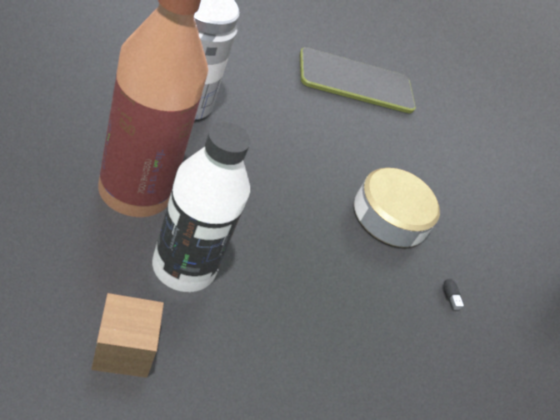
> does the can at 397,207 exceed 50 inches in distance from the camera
No.
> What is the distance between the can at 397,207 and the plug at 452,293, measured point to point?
4.0 inches.
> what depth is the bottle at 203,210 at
18.7 inches.
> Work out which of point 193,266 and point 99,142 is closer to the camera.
Point 193,266.
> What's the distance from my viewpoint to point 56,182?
23.0 inches.
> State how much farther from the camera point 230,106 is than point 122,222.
5.9 inches.
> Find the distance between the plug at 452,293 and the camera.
24.7 inches.
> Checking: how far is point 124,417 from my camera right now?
18.4 inches.
